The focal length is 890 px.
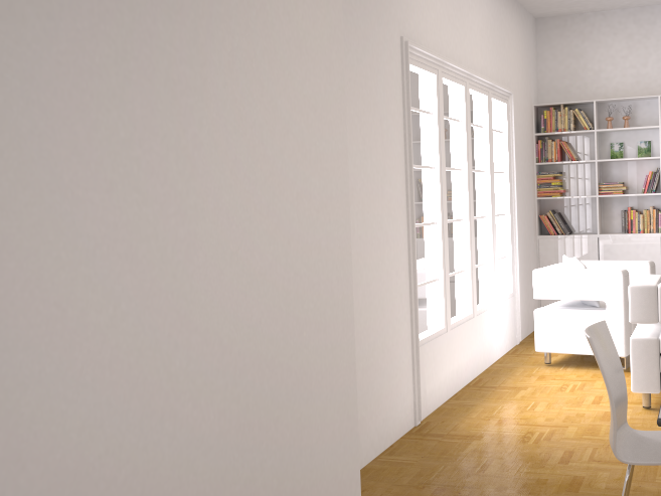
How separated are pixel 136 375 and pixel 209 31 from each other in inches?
49.3

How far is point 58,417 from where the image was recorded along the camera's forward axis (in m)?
2.44

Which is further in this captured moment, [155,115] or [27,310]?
[155,115]

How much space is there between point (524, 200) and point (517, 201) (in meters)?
0.37

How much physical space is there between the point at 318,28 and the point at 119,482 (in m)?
2.26

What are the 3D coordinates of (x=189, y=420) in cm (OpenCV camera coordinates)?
(-47, 58, 303)

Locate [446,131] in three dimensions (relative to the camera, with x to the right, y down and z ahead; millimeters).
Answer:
(888, -896, 6810)

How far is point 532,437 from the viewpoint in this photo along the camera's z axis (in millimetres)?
5438

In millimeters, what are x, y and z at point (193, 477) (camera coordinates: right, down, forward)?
(-463, 777, 3051)

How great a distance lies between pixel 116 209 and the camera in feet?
8.79

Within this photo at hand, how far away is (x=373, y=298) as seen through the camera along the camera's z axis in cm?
517

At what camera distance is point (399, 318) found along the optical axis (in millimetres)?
5591

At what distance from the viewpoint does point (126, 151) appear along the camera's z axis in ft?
8.95

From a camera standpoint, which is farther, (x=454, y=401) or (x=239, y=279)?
(x=454, y=401)

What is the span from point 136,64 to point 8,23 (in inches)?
21.4

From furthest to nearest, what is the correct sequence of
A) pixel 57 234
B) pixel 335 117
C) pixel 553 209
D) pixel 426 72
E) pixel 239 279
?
pixel 553 209, pixel 426 72, pixel 335 117, pixel 239 279, pixel 57 234

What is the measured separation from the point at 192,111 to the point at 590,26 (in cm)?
791

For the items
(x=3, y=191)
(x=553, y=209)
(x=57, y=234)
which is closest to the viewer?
(x=3, y=191)

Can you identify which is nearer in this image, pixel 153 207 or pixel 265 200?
pixel 153 207

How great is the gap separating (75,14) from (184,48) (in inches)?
22.0

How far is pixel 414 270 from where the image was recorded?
228 inches

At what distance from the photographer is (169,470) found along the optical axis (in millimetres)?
2918

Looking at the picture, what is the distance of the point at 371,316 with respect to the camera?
5.14 metres
